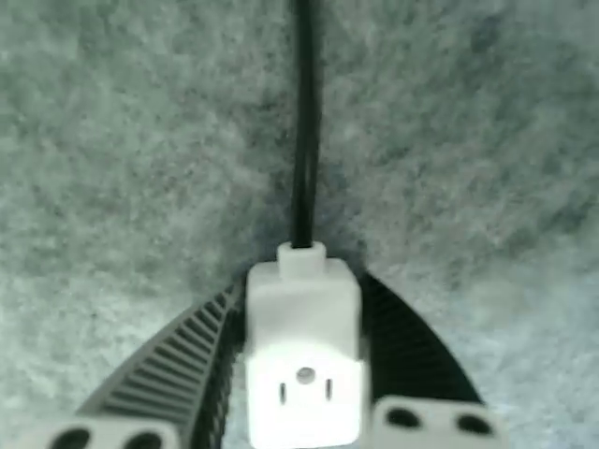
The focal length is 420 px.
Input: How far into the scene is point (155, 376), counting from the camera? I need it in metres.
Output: Around 0.087 m.
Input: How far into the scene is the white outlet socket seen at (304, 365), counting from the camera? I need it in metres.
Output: Around 0.105 m.
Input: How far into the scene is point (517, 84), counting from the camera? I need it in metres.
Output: Around 0.103 m.
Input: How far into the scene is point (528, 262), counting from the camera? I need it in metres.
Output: Around 0.127 m.
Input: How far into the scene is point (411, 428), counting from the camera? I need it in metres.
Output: Around 0.074 m.
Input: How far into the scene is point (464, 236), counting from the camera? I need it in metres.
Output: Around 0.119 m.
